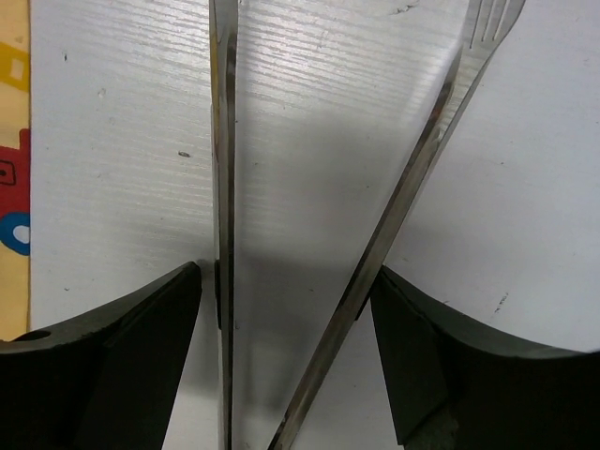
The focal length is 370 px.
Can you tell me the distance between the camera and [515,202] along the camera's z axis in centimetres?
14.0

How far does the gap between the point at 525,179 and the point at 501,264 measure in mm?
35

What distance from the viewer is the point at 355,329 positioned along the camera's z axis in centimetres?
15.7

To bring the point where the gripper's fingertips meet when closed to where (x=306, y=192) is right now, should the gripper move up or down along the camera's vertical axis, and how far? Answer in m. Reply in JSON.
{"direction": "up", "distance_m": 0.031}

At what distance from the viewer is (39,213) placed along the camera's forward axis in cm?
14.2

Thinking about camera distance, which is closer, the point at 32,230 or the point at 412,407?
the point at 412,407

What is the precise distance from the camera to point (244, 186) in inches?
5.43

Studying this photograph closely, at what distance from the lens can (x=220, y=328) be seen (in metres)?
0.156

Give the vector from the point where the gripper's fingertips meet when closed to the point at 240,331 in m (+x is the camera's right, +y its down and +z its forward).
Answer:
(-0.019, 0.027, 0.007)

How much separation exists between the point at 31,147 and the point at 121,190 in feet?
0.115

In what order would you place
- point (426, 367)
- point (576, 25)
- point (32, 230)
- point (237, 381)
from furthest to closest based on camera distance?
point (237, 381) → point (32, 230) → point (576, 25) → point (426, 367)

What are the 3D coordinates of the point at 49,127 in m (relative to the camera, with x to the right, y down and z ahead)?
(-0.091, -0.037, 0.132)

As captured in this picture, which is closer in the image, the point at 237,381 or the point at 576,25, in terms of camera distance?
the point at 576,25

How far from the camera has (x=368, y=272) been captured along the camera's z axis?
149 mm

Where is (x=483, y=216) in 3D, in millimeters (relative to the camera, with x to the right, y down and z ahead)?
(71, -6, 142)

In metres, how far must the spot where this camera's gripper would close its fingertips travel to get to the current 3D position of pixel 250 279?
0.014

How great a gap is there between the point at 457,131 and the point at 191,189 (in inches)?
3.96

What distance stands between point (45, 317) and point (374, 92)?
162 mm

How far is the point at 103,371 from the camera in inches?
2.97

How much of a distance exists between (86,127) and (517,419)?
0.491 feet

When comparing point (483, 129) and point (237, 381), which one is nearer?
point (483, 129)

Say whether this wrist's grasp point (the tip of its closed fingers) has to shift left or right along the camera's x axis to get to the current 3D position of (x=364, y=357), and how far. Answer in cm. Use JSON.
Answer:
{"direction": "right", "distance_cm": 3.4}

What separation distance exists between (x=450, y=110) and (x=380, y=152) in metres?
0.029

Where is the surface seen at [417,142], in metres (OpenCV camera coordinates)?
(0.043, -0.032, 0.133)

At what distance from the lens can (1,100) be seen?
0.423 ft

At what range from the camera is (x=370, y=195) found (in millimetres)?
139

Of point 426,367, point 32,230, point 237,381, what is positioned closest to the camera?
point 426,367
